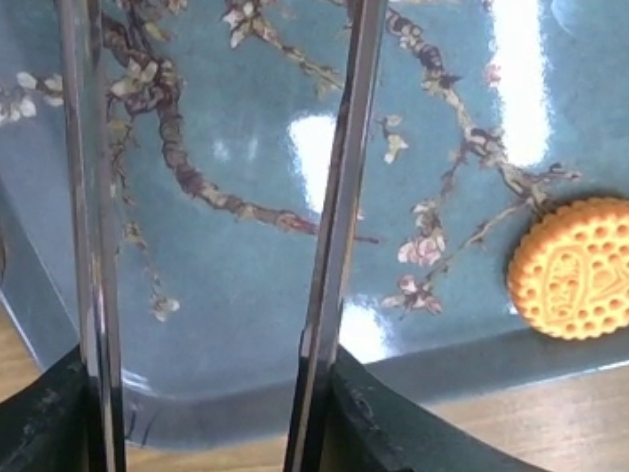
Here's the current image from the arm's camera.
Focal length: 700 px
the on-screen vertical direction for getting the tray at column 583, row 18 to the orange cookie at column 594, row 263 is down
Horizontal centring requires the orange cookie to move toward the left.
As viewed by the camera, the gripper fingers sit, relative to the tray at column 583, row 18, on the left.
